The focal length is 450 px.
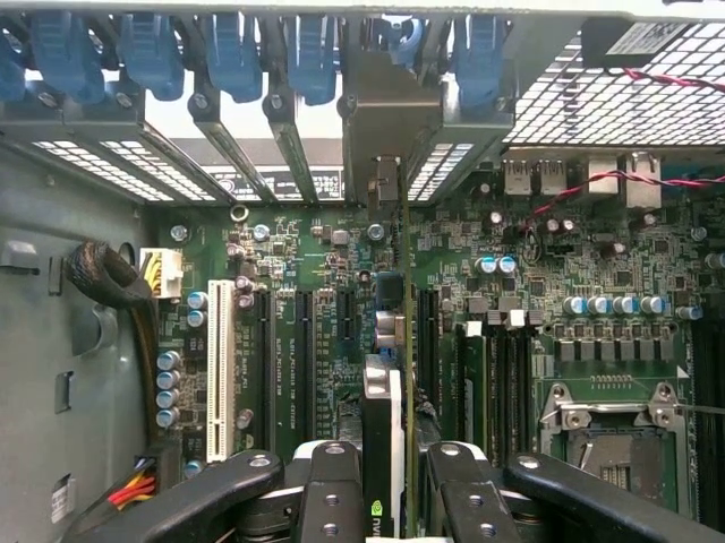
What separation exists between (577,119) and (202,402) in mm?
210

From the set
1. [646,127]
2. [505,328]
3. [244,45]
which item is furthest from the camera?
[505,328]

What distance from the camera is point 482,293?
0.750 ft

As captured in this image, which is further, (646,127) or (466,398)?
(466,398)

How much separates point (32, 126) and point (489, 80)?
0.403ft

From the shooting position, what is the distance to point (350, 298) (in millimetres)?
219

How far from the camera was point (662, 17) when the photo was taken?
8.3 centimetres

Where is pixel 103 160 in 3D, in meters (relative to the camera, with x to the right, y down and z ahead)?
(-0.088, -0.040, 0.151)

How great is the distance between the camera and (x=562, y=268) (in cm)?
23.0

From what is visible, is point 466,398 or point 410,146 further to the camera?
point 466,398

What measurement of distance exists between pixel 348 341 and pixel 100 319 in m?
0.11

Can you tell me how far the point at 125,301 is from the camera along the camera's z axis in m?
0.17

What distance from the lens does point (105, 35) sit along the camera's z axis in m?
0.11

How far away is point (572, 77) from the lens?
136mm

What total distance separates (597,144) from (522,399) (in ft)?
0.41

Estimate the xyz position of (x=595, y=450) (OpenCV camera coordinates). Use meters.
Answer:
(0.118, 0.088, 0.224)

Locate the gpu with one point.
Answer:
(384, 430)

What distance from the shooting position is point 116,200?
198 mm
